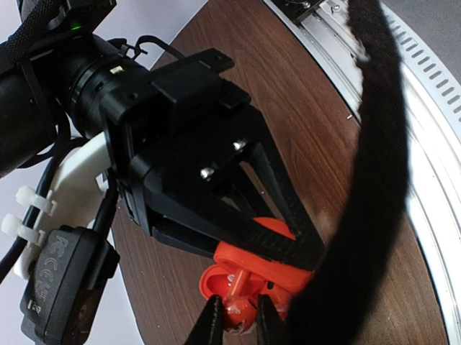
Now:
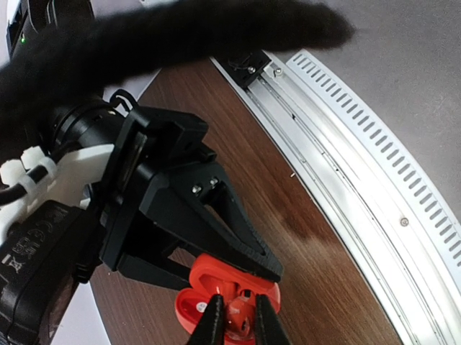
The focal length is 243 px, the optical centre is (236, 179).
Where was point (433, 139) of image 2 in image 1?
out of view
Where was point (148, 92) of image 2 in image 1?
[186, 30]
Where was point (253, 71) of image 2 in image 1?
[308, 6]
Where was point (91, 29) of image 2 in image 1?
moved
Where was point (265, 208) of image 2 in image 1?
[315, 151]
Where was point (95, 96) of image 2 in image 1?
moved
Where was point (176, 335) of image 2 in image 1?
[198, 288]
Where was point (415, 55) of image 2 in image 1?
out of view
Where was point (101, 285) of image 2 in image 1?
[123, 231]
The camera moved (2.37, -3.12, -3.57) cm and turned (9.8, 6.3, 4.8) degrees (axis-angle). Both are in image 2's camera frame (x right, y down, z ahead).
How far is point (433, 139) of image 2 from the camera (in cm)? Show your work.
Match in image 1: out of view, so can't triangulate
Depth by eye ~ 21.7 cm
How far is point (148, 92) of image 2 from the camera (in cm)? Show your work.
Match in image 1: (186, 30)
Lens distortion: too large to triangulate
Depth by eye ~ 55.1 cm
